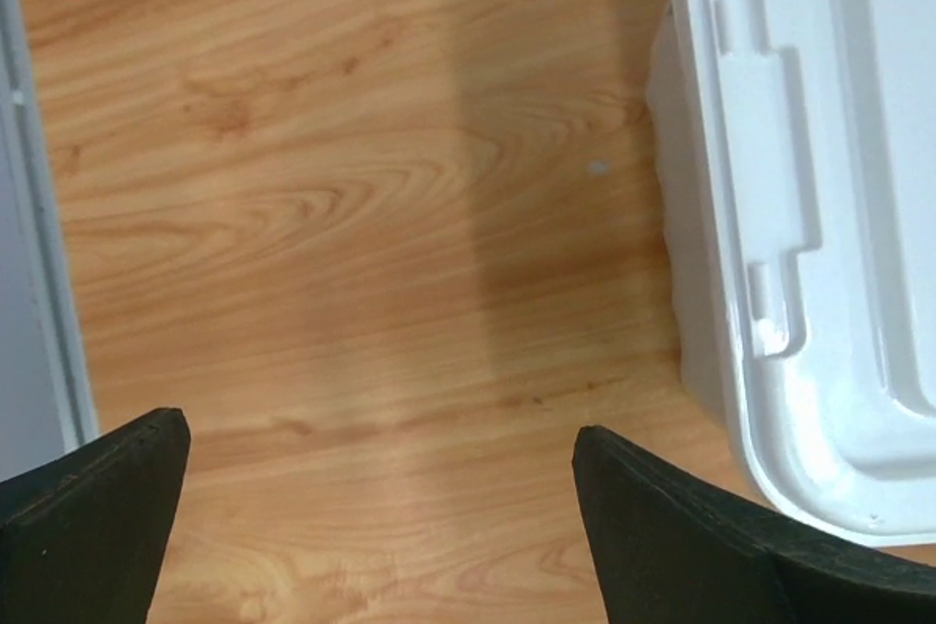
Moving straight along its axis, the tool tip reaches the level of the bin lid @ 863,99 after 8.1 cm.
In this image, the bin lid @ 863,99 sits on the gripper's right.
